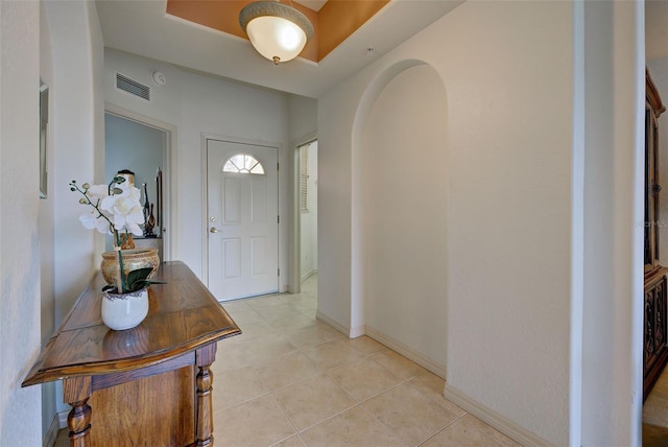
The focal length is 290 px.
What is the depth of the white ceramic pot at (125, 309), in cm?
93.2
